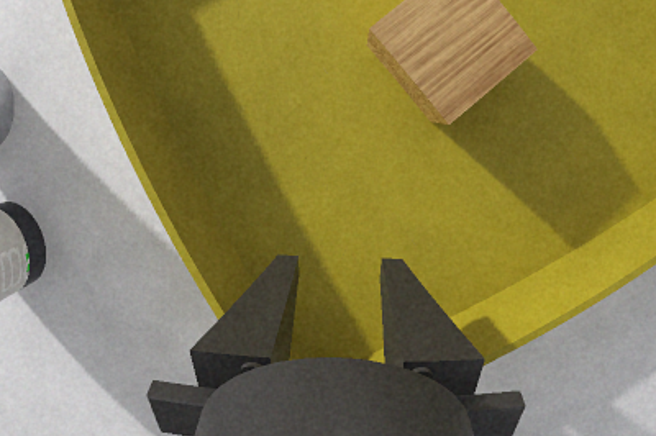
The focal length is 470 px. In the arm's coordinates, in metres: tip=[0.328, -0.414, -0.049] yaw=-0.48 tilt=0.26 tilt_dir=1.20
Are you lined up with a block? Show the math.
Block: at (450, 43)
Going straight down, the gripper lands at: (342, 238)
Error right in the image ≈ 0.033 m
Error up in the image ≈ 0.077 m
Image right, in the arm's axes = (cos(yaw), sin(yaw)) = (cos(-0.48), sin(-0.48)) = (0.887, -0.462)
Image up, in the arm's axes = (-sin(yaw), cos(yaw)) = (0.462, 0.887)
Move = error right * image right + error up * image up = 0.033 * (0.887, -0.462) + 0.077 * (0.462, 0.887) = (0.065, 0.053) m
Target = tip + move = (0.328, -0.414) + (0.065, 0.053) = (0.393, -0.361) m
Length of the move = sqrt(0.065^2 + 0.053^2) = 0.084 m
Lined up (within 0.02 m)? 0.084 >= 0.02, so no
